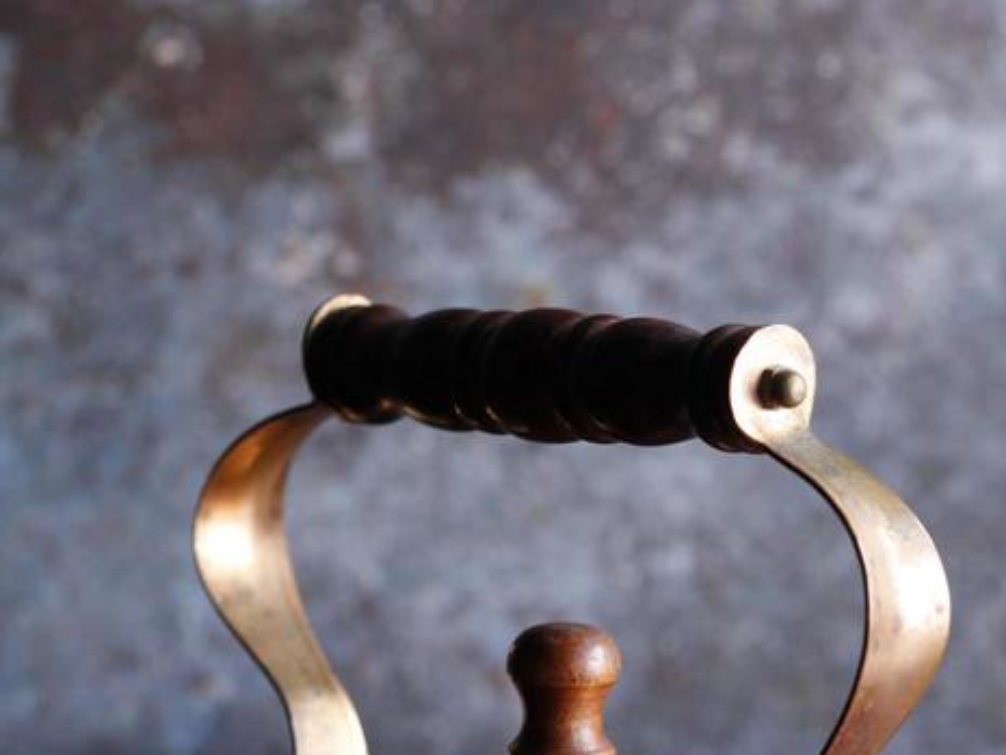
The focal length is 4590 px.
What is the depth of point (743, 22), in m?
1.256
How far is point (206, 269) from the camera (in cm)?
127.7
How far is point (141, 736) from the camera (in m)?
1.316
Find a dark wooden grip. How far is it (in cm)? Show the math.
Pixel: (526, 373)
Opposite edges: (306, 355), (725, 390)
Apparent size = √((725 - 306)² + (390 - 355)²) = 420 px
Actual size ≈ 8.3 cm
Distance = focal length · actual size / apparent size = 4590 · 8.3 / 420 = 90.7 cm
